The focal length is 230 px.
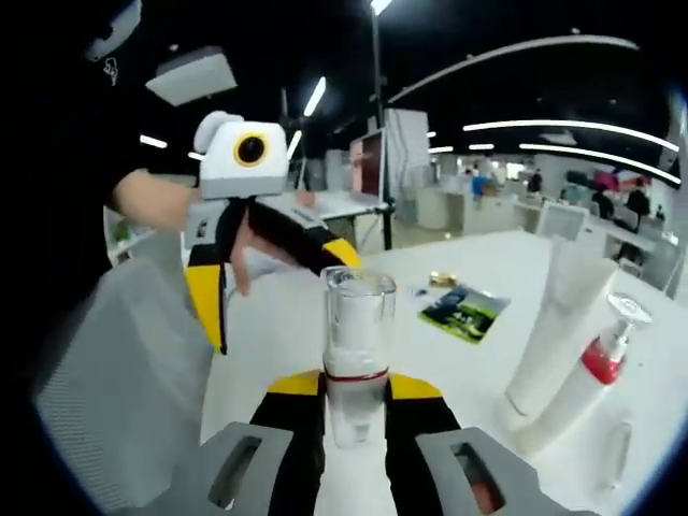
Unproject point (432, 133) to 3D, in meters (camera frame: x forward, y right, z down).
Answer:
(4.598, 1.816, -3.290)

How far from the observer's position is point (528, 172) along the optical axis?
3373 millimetres

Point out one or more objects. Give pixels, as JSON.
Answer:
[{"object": "grey chair", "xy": [118, 366]}, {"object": "see-through cap", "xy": [356, 323]}]

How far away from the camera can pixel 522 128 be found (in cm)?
318.2

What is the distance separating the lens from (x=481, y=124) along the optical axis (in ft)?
12.463

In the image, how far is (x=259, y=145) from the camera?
14.5 centimetres

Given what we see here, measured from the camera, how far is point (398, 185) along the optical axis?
4345 millimetres

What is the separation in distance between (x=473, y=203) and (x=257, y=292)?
9.297 feet

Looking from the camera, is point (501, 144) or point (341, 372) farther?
point (501, 144)

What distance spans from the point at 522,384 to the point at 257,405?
274 millimetres

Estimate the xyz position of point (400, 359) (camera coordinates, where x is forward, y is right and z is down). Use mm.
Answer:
(276, 55, 117)

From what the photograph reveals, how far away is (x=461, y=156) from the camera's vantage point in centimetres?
443.1

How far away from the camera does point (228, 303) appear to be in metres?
0.439

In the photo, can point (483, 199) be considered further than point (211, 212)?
Yes

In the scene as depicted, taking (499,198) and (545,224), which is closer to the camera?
(545,224)

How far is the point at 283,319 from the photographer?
0.379 m

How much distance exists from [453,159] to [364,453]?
5.635 m

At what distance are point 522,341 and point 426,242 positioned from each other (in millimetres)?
3067
